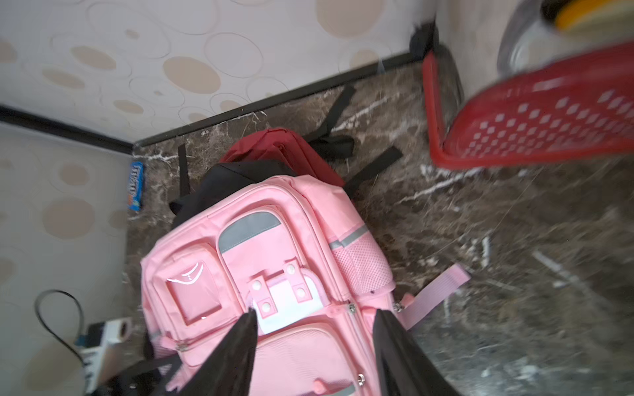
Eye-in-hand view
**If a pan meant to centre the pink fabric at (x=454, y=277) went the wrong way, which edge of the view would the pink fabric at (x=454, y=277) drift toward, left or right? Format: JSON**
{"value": "right"}

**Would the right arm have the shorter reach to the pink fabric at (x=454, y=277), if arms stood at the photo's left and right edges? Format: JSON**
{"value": "yes"}

